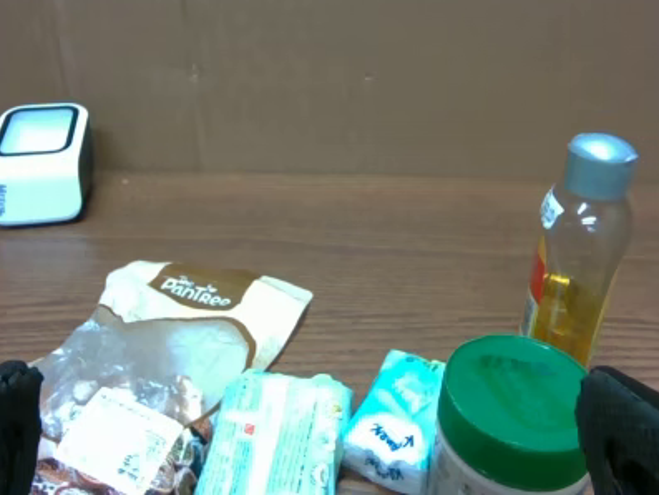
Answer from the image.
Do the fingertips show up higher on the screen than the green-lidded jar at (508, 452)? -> Yes.
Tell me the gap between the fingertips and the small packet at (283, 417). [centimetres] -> Approx. 20.1 cm.
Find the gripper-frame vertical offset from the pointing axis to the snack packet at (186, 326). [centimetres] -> 15.6 cm down.
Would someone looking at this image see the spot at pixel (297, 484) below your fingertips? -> Yes.
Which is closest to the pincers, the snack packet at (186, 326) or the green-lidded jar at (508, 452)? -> The green-lidded jar.
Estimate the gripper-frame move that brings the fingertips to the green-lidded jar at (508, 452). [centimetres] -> 7.1 cm to the right; 10.2 cm down; 7.2 cm forward.
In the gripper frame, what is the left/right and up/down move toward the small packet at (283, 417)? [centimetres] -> 2.0 cm to the left; 15.0 cm down.
